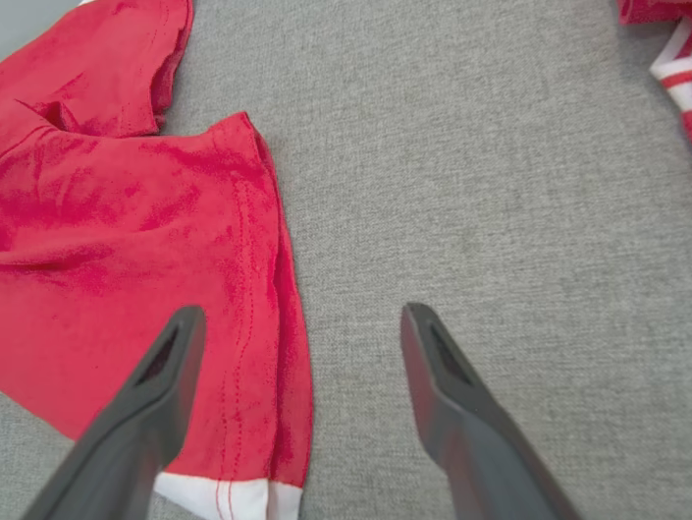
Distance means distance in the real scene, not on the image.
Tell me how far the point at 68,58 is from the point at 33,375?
0.603 feet

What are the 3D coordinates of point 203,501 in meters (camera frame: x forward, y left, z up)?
(0.148, 0.045, -0.077)

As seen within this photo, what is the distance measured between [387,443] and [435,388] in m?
0.069

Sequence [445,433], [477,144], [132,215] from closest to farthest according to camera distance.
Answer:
[445,433]
[477,144]
[132,215]

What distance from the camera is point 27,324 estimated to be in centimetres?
20.4

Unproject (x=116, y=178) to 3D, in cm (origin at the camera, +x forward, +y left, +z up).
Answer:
(20.6, 10.2, 3.7)

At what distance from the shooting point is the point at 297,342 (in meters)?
0.166

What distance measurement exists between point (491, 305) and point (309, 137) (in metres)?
0.102

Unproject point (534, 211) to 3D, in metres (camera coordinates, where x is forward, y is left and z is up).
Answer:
(0.157, -0.058, 0.015)

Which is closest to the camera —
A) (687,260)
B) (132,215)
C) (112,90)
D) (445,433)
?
(445,433)

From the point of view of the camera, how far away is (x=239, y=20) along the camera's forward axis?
261 mm

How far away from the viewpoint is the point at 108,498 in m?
0.063

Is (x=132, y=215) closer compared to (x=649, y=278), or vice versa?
(x=649, y=278)

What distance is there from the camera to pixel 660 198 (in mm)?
145

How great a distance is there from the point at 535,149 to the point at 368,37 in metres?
0.095

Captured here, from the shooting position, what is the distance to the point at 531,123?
0.168 meters

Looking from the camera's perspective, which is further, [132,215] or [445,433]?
[132,215]

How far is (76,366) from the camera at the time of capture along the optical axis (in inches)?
7.58

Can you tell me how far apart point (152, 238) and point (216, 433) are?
8.6 centimetres

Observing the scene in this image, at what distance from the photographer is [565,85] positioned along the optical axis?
0.555 ft

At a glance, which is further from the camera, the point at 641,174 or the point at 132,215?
the point at 132,215

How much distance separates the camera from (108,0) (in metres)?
0.268

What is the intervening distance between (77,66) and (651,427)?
0.304 m
